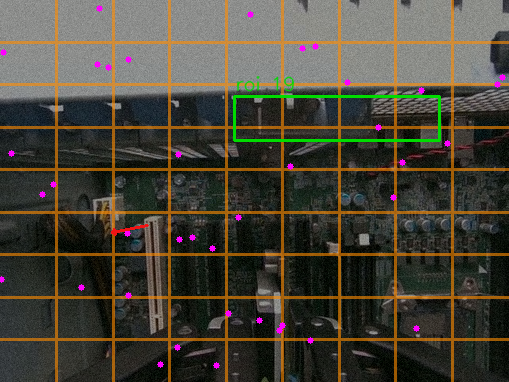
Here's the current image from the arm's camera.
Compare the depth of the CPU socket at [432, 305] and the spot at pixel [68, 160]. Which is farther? The CPU socket at [432, 305].
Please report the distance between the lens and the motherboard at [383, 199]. 22.3 centimeters.
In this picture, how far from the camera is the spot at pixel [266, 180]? 21.2 centimeters.
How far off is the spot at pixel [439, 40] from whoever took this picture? 7.0 centimeters.
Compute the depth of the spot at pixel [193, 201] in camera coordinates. 22.0 centimeters.
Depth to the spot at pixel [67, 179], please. 18.4 centimeters.
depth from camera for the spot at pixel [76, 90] 6.9 centimeters.
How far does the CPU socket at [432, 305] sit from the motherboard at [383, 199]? 8.6 centimeters.
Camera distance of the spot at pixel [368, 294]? 22.4 centimeters.
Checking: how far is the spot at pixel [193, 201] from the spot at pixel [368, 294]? 14.2 centimeters.
